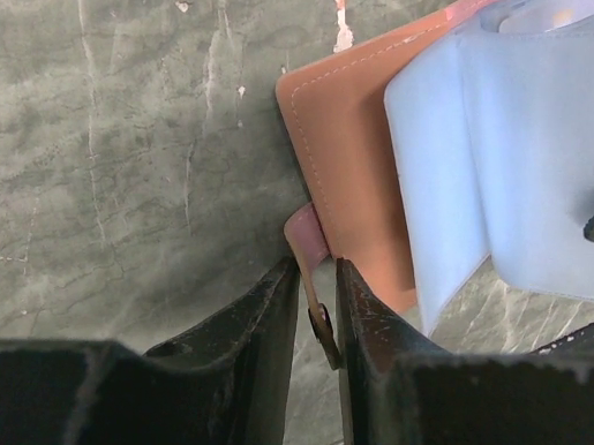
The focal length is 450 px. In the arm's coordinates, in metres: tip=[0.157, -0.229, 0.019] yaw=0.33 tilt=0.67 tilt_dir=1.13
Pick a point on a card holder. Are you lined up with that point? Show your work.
Card holder: pixel (511, 125)
Where the gripper would land if lowered straight down: (324, 259)
Error right in the picture ≈ 0.054 m
Error up in the picture ≈ 0.046 m
Picture right, in the arm's axes = (cos(yaw), sin(yaw)) = (cos(0.33), sin(0.33)) = (0.946, 0.324)
Picture up, in the arm's axes = (-sin(yaw), cos(yaw)) = (-0.324, 0.946)
Move = error right × picture right + error up × picture up = 0.054 × (0.946, 0.324) + 0.046 × (-0.324, 0.946) = (0.036, 0.061) m
Goal = tip + move = (0.157, -0.229) + (0.036, 0.061) = (0.193, -0.168) m
Distance to move = √(0.036² + 0.061²) = 0.071 m
Lined up (within 0.02 m)? 0.071 ≥ 0.02, so no
